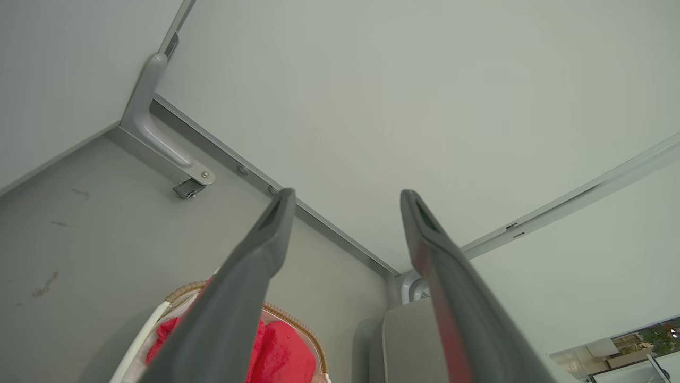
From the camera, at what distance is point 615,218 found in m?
0.73

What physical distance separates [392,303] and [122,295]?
0.79m

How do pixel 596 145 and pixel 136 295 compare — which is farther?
pixel 596 145

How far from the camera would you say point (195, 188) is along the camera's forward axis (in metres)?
0.57

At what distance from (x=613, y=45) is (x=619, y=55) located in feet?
0.09

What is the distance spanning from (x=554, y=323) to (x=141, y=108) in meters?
1.64

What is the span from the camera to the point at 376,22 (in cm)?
48.6

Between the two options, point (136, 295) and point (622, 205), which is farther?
point (622, 205)

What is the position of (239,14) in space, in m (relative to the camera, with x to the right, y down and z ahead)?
(-0.198, -0.325, 0.492)

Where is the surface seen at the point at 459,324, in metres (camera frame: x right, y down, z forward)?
(0.027, 0.033, 0.059)

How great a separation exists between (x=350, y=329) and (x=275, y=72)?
0.70 meters

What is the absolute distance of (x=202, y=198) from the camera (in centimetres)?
62.8

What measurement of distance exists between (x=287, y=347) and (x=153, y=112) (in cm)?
64.0

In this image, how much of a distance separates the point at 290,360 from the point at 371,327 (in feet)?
1.57

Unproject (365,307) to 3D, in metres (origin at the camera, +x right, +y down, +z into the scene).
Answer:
(0.079, 0.404, 0.823)

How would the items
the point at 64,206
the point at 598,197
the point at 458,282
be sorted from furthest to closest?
the point at 598,197, the point at 64,206, the point at 458,282

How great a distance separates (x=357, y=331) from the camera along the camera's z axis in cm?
74.0

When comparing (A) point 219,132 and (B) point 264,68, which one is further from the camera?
(A) point 219,132

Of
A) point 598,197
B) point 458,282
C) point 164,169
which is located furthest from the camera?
point 598,197

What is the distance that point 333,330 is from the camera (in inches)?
26.94

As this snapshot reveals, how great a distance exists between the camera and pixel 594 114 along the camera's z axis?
1.811 feet

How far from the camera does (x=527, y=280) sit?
0.92 metres

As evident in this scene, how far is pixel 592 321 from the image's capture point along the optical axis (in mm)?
1064
